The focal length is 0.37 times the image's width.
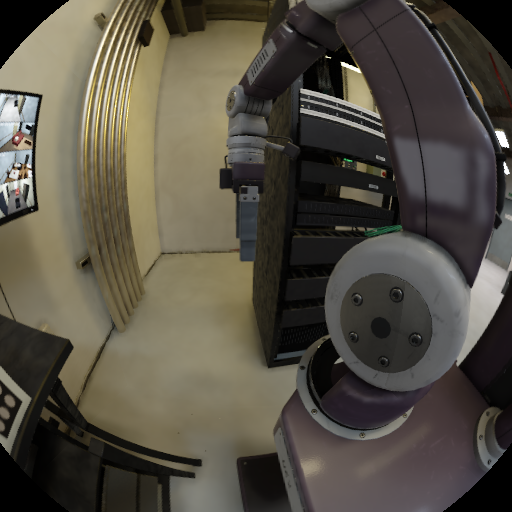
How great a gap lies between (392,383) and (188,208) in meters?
2.327

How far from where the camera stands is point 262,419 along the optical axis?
64.3 centimetres

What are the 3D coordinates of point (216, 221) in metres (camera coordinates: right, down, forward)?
(-0.477, -0.417, 2.248)

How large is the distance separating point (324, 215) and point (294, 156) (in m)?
0.393

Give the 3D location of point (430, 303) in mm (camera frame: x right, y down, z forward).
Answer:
(82, 22, 61)

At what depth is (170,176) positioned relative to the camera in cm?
194.0

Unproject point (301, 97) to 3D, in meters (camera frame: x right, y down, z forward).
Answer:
(0.147, -0.512, 0.455)

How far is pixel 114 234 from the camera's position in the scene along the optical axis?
1.039 m

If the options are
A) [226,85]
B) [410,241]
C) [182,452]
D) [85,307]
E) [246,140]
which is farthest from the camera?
[226,85]

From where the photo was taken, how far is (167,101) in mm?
1546

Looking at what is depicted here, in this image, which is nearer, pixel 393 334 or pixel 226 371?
pixel 393 334

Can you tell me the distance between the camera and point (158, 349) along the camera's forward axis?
97.2 cm

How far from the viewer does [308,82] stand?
899 mm

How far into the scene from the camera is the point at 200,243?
91.59 inches

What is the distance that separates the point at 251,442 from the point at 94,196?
144.9cm

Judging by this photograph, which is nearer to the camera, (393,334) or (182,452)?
(393,334)

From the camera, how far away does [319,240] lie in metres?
0.576

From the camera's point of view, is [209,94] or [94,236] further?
[209,94]

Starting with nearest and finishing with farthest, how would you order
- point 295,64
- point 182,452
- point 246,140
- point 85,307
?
point 295,64 < point 246,140 < point 182,452 < point 85,307

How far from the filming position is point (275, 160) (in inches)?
26.91

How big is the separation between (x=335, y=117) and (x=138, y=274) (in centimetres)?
166.6

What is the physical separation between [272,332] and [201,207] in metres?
1.774

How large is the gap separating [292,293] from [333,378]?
487 mm
